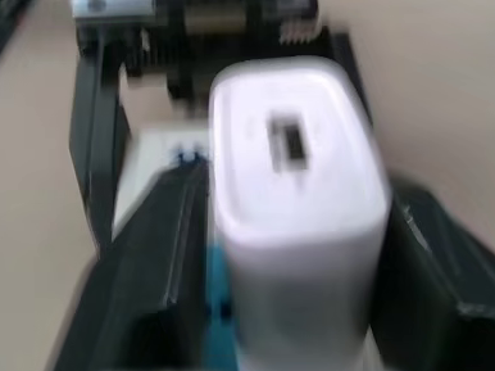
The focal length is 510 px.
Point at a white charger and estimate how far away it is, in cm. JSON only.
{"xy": [300, 191], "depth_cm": 6.9}
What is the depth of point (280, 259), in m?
0.068
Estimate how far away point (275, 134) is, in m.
0.077
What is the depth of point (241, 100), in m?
0.082
